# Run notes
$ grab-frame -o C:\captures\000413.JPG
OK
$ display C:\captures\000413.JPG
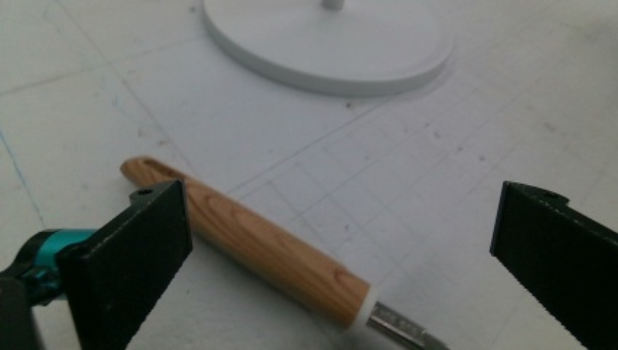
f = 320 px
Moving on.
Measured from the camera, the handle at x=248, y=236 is 12.2 centimetres away.
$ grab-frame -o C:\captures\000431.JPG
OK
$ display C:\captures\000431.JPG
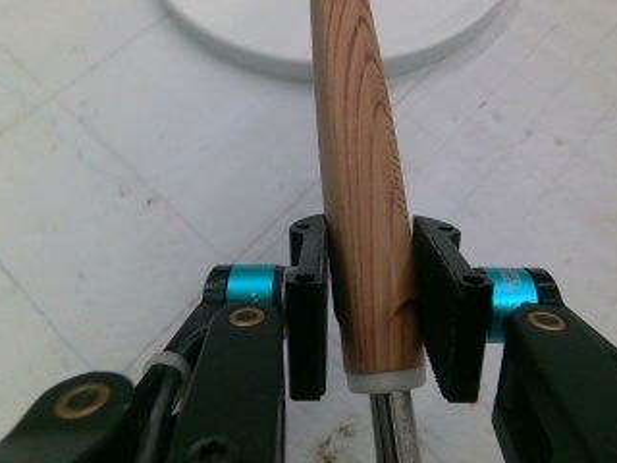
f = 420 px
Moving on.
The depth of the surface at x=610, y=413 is 4.4 centimetres.
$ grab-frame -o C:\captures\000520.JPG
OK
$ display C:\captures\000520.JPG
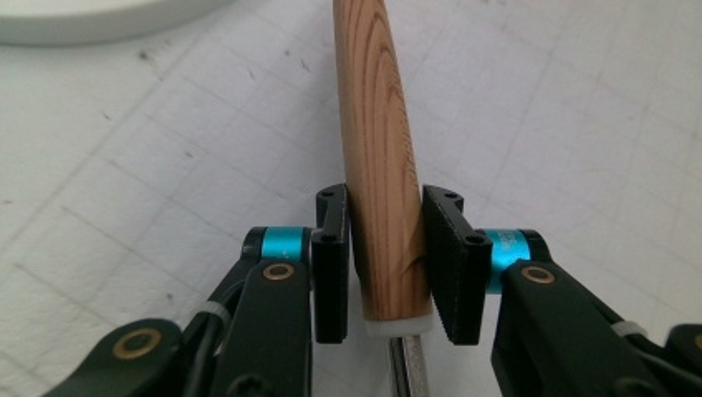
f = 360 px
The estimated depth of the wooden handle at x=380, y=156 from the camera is 8.0 centimetres.
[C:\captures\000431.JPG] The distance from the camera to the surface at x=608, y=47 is 20.7 centimetres.
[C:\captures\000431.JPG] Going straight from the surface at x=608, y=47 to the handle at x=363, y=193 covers 20.9 centimetres.
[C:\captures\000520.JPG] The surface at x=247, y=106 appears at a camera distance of 13.1 centimetres.
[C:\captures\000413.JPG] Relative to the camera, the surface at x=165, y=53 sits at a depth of 21.2 centimetres.
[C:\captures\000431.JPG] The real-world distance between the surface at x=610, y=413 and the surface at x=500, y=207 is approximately 14.6 centimetres.
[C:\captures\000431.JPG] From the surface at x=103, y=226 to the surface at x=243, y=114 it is 7.9 centimetres.
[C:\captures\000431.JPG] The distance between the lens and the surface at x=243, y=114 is 19.9 centimetres.
